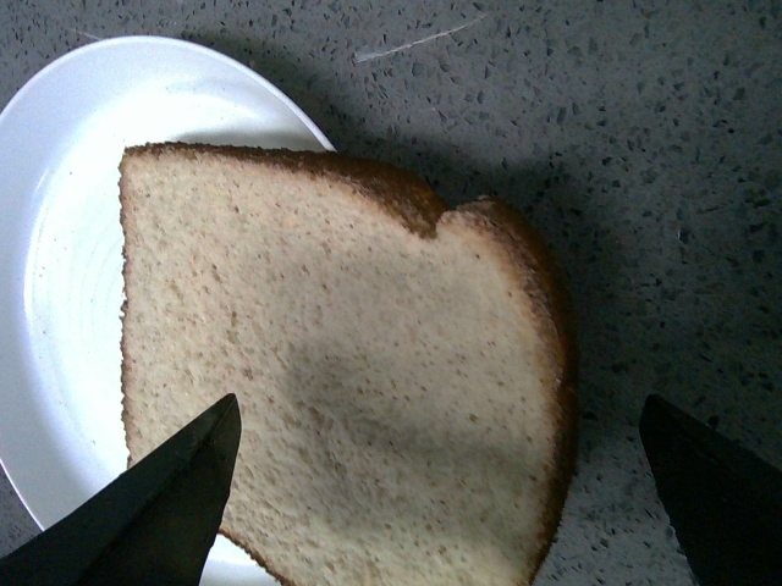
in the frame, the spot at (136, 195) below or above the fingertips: Above.
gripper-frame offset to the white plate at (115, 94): Left 92 mm, up 50 mm and forward 81 mm.
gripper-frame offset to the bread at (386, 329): Left 9 mm, up 15 mm and forward 7 mm.
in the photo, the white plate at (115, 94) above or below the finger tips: Above.
